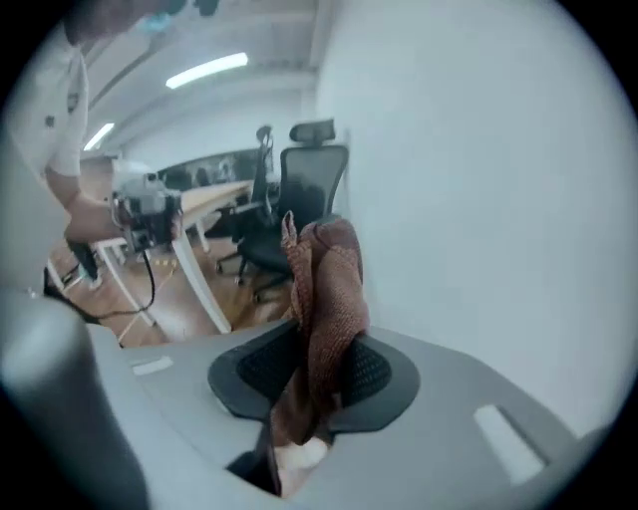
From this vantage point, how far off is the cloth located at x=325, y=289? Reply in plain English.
I'd say 9.3cm.
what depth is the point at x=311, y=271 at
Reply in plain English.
9.6cm, roughly.
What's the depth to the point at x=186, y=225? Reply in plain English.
Estimated at 46.6cm.
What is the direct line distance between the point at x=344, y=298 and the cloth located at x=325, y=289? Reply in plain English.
Somewhere around 1.3cm.
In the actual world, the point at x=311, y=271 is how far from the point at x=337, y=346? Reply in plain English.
It comes to 4.8cm.
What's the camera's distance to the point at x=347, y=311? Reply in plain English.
I'd estimate 8.7cm.
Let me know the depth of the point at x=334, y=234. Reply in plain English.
Approximately 10.2cm.
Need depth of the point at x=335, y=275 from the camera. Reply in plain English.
Approximately 9.5cm.
